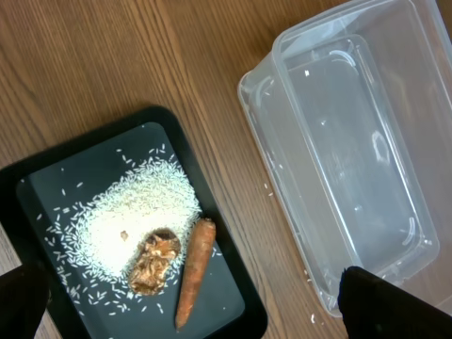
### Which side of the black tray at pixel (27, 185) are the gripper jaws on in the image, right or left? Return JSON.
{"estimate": "right"}

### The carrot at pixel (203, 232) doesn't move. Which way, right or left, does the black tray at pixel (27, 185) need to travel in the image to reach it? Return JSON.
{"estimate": "right"}

